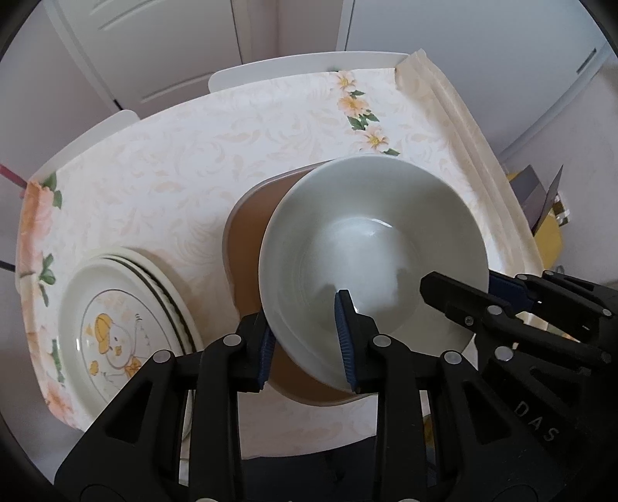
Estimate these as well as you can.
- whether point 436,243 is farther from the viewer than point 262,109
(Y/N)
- N
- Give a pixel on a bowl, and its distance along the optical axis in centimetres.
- 371,246, 14.1 cm
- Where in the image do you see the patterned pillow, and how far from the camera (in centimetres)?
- Not in view
